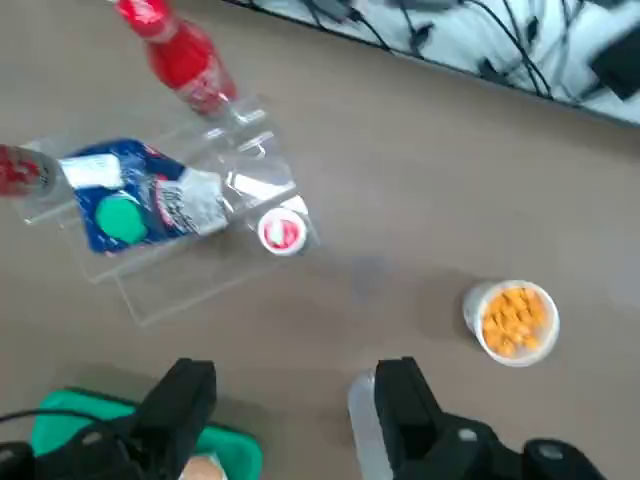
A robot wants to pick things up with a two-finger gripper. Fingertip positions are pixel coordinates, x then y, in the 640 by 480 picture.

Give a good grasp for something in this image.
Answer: [[265, 206], [302, 255]]

